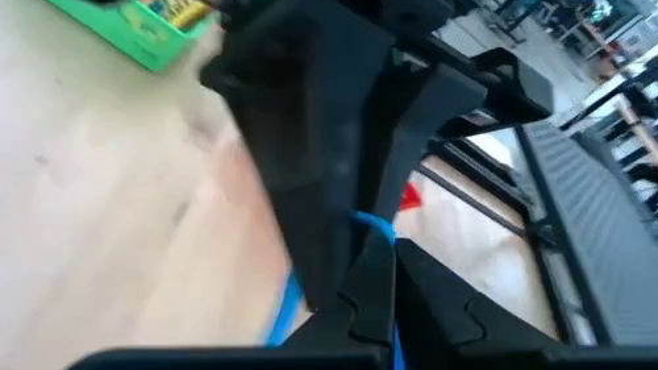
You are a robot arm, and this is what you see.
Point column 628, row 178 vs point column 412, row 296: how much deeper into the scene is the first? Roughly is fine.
about 2.99 meters
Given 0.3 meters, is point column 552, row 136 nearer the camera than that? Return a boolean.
false
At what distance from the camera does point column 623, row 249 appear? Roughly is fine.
about 0.38 meters
